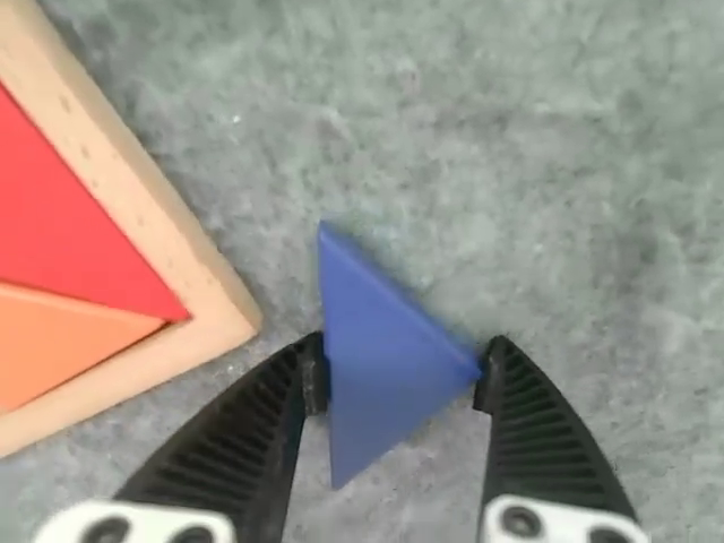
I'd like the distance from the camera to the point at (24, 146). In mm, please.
96 mm, roughly.

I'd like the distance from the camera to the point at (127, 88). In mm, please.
98 mm, roughly.

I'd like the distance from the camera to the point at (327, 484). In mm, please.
147 mm, roughly.

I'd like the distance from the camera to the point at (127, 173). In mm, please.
99 mm, roughly.

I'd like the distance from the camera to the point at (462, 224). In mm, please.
110 mm, roughly.

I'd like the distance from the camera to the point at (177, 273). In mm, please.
109 mm, roughly.

